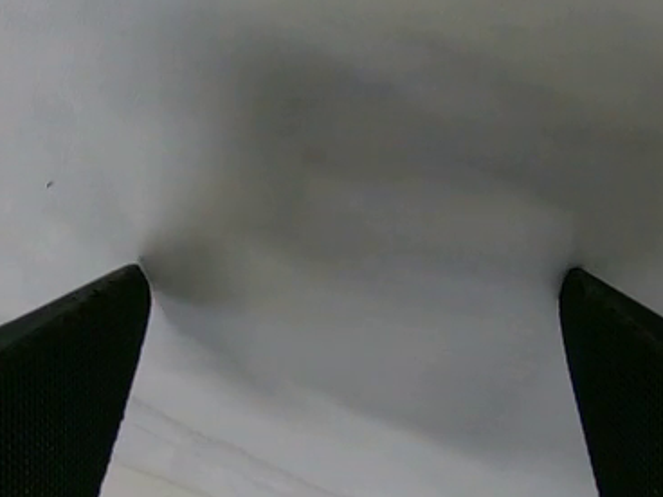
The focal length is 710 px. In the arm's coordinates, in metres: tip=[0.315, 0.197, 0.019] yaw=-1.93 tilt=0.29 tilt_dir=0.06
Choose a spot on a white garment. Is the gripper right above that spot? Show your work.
White garment: at (285, 35)
Spot straight below the gripper: (357, 264)
Offset right in the image ≈ -0.011 m
Offset up in the image ≈ 0.052 m
Image right, in the arm's axes = (cos(yaw), sin(yaw)) = (cos(-1.93), sin(-1.93)) = (-0.352, -0.936)
Image up, in the arm's axes = (-sin(yaw), cos(yaw)) = (0.936, -0.352)
Move = offset right * image right + offset up * image up = -0.011 * (-0.352, -0.936) + 0.052 * (0.936, -0.352) = (0.053, -0.008) m
Goal = tip + move = (0.315, 0.197) + (0.053, -0.008) = (0.368, 0.189) m
Length of the move = sqrt(0.053^2 + (-0.008)^2) = 0.054 m
Lined up (within 0.02 m)? 0.054 >= 0.02, so no
